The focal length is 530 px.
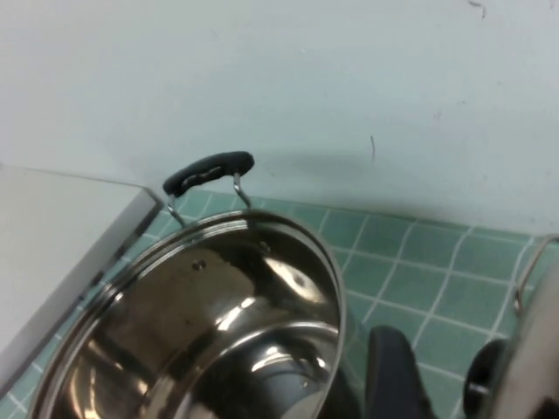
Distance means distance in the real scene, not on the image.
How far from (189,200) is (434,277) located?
37.7 cm

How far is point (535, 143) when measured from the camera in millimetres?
339

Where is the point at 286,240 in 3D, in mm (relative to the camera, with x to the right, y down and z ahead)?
(6, 14, 378)

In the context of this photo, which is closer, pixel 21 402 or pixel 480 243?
pixel 480 243

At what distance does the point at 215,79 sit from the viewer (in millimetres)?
484

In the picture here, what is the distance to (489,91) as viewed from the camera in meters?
0.325

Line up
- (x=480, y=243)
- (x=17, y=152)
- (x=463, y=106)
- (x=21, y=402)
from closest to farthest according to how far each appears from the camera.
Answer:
1. (x=463, y=106)
2. (x=480, y=243)
3. (x=21, y=402)
4. (x=17, y=152)

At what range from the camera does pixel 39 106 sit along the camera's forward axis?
0.749 meters

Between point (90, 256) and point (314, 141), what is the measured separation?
0.430 meters

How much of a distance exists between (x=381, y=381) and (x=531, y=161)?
0.312 metres

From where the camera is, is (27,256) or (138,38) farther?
(27,256)

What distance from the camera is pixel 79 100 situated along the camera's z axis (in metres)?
0.667

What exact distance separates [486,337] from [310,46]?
243 mm

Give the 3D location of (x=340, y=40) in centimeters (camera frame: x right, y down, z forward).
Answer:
(4.3, -12.4, 36.5)

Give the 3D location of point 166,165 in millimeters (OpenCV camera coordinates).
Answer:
(-146, -73, 692)

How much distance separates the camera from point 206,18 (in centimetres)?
42.3

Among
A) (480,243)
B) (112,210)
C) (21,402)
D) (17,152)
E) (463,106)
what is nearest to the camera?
(463,106)

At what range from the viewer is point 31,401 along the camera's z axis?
0.368m

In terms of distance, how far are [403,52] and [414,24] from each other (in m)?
0.025

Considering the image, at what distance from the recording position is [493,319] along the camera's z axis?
383 mm

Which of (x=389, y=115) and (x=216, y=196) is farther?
(x=216, y=196)

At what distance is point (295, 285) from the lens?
41.5 centimetres

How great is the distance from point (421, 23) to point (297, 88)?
140mm
